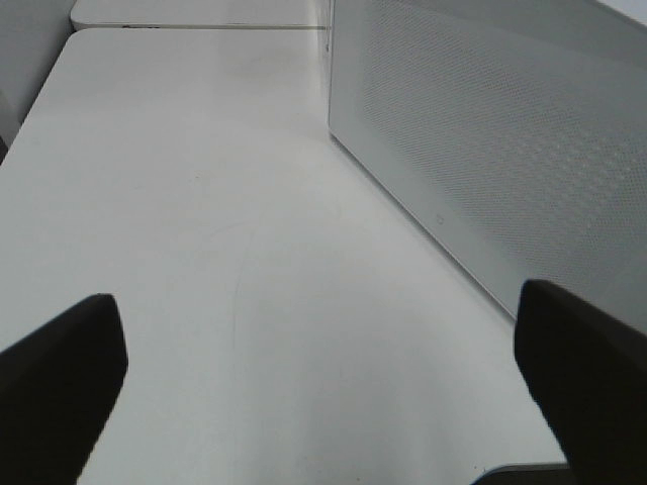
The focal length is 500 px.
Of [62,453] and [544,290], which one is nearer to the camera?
[62,453]

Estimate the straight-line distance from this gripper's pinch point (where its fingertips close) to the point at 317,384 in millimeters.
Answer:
256

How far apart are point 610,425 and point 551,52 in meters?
0.236

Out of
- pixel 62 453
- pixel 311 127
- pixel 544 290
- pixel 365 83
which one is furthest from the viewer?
pixel 311 127

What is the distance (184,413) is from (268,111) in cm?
33.9

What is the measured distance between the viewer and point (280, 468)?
0.325 meters

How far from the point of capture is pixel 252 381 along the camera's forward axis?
0.361m

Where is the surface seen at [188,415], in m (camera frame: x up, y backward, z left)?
(-0.134, -0.345, 0.091)

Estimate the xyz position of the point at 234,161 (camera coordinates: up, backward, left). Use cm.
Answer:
(6.1, -51.0, 9.0)

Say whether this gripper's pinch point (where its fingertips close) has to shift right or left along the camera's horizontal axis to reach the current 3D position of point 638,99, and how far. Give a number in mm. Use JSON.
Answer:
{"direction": "right", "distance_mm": 154}

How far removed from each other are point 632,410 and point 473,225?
0.315 metres

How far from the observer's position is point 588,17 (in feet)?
0.818

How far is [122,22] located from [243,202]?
0.377 meters

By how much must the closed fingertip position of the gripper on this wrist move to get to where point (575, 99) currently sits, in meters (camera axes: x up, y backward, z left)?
(0.098, -0.153, -0.138)

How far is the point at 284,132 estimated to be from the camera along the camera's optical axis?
0.542 metres

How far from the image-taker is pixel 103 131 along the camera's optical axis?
1.751ft

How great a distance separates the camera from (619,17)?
237mm

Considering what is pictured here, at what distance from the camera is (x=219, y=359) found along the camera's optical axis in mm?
371

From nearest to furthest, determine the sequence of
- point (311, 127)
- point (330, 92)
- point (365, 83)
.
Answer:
1. point (365, 83)
2. point (330, 92)
3. point (311, 127)

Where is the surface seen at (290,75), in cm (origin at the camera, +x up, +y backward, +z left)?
(17.8, -61.4, 3.8)

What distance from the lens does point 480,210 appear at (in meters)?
0.375

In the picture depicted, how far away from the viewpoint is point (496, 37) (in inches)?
11.89

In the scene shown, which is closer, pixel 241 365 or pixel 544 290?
pixel 544 290

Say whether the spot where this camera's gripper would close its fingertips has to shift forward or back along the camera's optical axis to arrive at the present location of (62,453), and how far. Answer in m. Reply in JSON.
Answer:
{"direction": "back", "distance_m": 0.028}

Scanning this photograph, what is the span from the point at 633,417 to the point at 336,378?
0.967 feet

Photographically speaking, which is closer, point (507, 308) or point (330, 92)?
point (507, 308)

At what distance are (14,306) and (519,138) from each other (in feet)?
1.285
